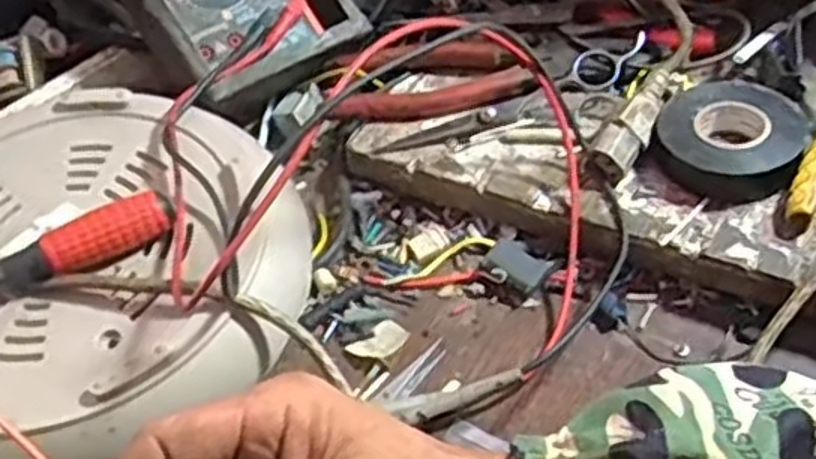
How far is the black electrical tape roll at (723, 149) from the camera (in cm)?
48.7
